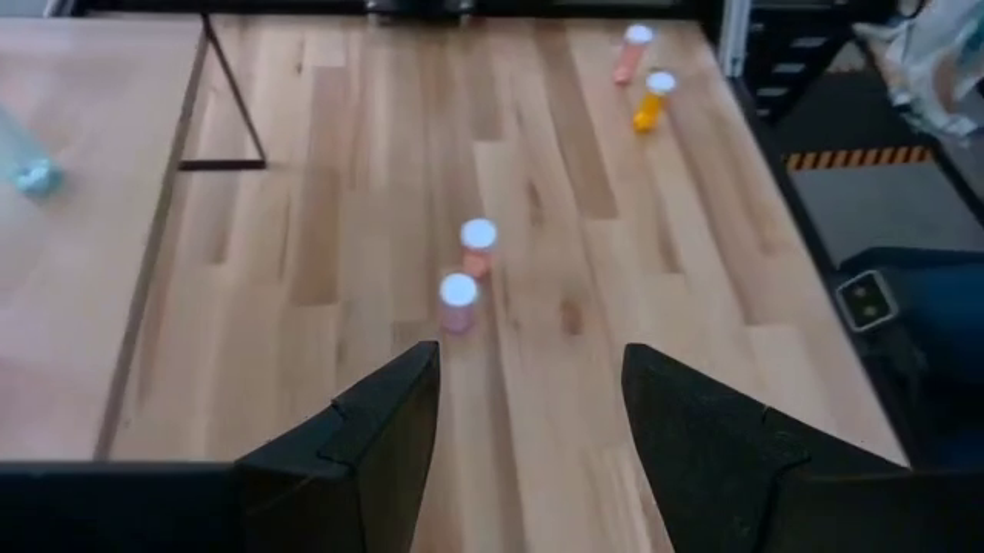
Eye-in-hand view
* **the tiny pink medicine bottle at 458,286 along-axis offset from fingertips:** 24 cm
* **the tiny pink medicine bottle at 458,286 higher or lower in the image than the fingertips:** higher
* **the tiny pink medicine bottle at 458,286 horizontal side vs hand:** left
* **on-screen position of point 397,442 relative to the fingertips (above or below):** below
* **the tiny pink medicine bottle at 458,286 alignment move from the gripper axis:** left by 4 cm, then down by 7 cm
